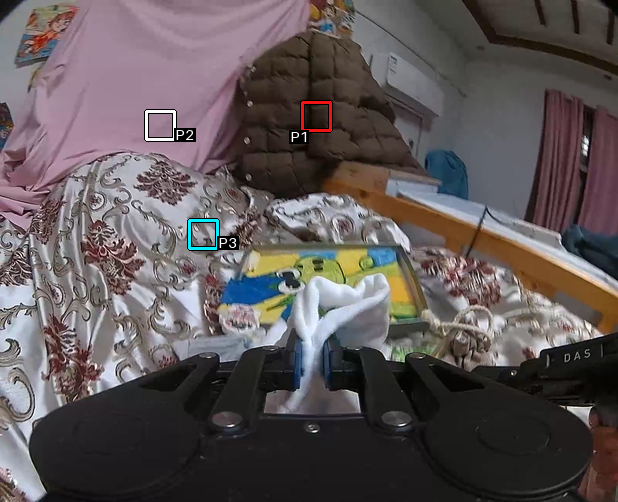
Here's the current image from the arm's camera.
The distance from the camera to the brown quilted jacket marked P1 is 86 centimetres.
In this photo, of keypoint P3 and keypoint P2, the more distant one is keypoint P2.
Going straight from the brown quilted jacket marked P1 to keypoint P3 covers 54 centimetres.
